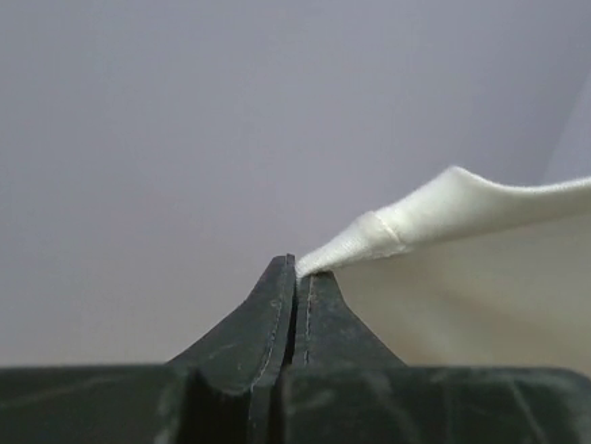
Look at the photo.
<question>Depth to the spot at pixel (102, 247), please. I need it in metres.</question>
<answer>0.499</answer>
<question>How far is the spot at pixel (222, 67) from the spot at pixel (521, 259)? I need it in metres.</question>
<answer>0.352</answer>
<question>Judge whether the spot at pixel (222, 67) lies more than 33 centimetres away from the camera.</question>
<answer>Yes.</answer>
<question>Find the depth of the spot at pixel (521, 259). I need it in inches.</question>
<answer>6.3</answer>
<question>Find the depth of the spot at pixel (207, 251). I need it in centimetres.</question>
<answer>56.9</answer>
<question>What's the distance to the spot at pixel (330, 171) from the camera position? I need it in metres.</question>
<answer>0.592</answer>
